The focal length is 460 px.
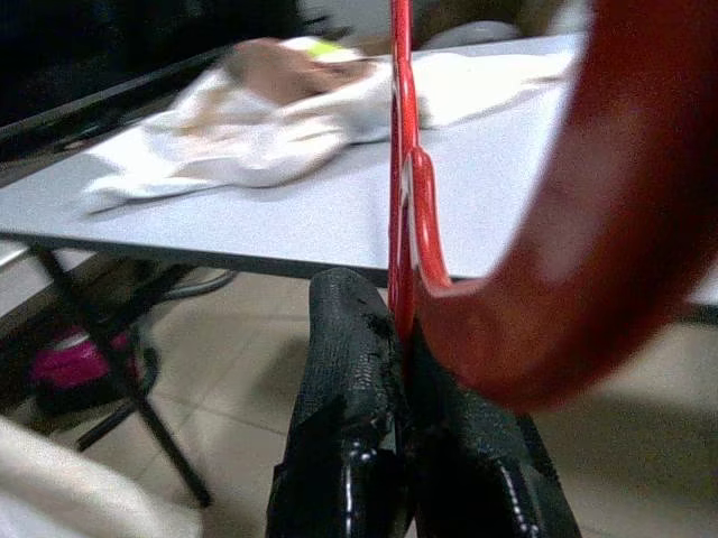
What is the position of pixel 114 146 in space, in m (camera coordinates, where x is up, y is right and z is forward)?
(0.122, -0.253, 0.466)

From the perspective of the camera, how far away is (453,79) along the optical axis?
54.6cm

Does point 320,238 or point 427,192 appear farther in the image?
point 320,238

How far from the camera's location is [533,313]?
52mm

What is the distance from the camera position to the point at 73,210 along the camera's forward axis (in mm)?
484

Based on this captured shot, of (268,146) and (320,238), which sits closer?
(320,238)

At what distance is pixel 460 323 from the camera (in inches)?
2.62

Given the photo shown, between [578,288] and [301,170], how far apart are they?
393 mm

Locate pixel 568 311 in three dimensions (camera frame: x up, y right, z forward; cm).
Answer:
(-0.5, 2.2, 4.7)

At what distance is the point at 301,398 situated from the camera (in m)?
0.064

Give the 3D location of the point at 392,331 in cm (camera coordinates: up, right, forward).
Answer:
(-1.1, 0.5, 7.4)

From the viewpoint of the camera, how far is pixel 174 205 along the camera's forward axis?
0.439 m

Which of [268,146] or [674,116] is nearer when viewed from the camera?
[674,116]

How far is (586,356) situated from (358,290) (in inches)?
1.74

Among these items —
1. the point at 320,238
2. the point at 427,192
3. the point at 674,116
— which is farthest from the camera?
the point at 320,238

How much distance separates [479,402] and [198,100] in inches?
18.90

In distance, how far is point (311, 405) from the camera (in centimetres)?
6.2

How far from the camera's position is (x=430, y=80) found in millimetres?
540

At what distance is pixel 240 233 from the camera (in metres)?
0.363

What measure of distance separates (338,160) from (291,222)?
114 mm

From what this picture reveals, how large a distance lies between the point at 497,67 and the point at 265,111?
0.299 meters

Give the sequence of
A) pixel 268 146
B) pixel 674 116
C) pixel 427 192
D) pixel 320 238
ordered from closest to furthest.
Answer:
1. pixel 674 116
2. pixel 427 192
3. pixel 320 238
4. pixel 268 146
